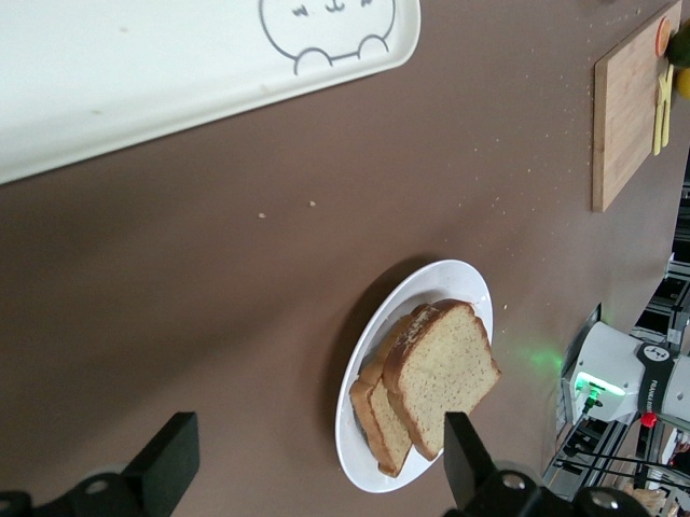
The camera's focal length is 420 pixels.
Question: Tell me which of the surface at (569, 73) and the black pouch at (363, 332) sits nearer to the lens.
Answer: not in frame

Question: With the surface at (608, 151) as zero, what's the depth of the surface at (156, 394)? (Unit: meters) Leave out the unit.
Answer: -0.394

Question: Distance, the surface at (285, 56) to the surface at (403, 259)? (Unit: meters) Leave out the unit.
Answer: 0.194

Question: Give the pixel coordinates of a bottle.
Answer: not found

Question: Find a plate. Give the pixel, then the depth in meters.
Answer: (431, 287), 0.383 m

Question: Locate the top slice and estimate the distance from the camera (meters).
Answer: (443, 372), 0.358 m

